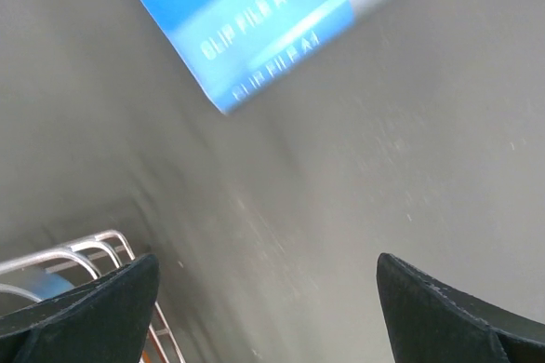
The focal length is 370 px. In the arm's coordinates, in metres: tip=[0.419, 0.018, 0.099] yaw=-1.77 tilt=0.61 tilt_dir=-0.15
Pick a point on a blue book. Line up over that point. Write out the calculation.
Blue book: pixel (240, 35)
Going straight down, the gripper lands at: (273, 211)
Gap right in the picture ≈ -0.016 m
Gap up in the picture ≈ 0.096 m
Picture right, in the arm's axes = (cos(yaw), sin(yaw)) = (cos(-1.77), sin(-1.77)) = (-0.198, -0.980)
Picture up, in the arm's axes = (-sin(yaw), cos(yaw)) = (0.980, -0.198)
Move = gap right × picture right + gap up × picture up = -0.016 × (-0.198, -0.980) + 0.096 × (0.980, -0.198) = (0.097, -0.003) m
Target = tip + move = (0.419, 0.018) + (0.097, -0.003) = (0.516, 0.015) m
Length of the move = √(0.097² + (-0.003)²) = 0.097 m
Lined up to begin with (within 0.02 m)? 0.097 ≥ 0.02, so no
